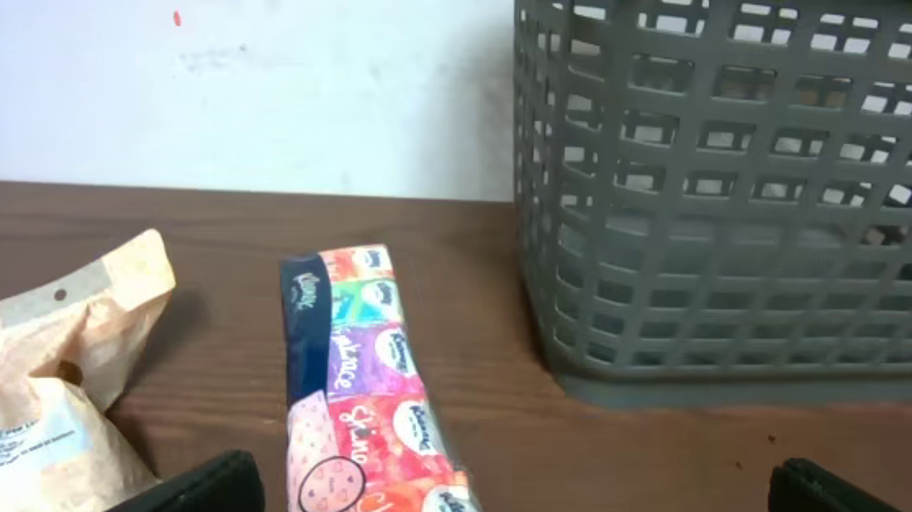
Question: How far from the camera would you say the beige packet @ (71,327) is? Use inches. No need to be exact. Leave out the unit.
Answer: 11

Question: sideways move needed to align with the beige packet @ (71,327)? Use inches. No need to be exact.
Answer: 9 left

